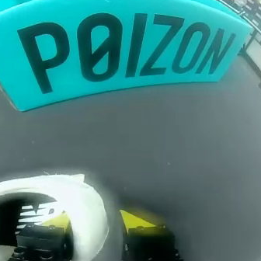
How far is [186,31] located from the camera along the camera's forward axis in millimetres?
182

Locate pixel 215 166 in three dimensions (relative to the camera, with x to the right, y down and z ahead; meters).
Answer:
(0.134, 0.050, 0.225)

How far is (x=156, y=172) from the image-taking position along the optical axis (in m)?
0.204

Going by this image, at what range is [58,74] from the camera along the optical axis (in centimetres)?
18.3

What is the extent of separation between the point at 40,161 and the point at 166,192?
16.6cm

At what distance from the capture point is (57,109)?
0.222 metres

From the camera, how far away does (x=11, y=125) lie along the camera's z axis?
0.198 metres

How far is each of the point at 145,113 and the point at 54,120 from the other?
0.428ft

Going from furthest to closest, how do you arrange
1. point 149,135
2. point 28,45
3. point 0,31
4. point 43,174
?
1. point 149,135
2. point 43,174
3. point 28,45
4. point 0,31

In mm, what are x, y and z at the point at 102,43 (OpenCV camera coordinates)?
(-27, -101, 169)

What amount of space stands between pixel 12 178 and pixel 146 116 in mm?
206

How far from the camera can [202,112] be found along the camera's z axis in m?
0.266

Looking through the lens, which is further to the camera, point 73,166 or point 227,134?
point 227,134

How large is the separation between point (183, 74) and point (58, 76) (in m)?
0.200

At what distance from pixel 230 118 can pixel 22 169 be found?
1.176 ft

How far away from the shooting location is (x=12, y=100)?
0.184m

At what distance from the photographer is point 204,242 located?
171mm

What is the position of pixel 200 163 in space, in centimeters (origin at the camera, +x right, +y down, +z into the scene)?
(10.3, 4.4, 22.2)

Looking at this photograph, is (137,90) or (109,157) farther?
(137,90)

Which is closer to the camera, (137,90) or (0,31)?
(0,31)

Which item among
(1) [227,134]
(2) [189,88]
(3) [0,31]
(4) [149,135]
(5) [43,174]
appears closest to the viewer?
(3) [0,31]

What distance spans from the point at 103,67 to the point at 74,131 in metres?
0.095

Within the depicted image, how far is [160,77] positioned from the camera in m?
0.258
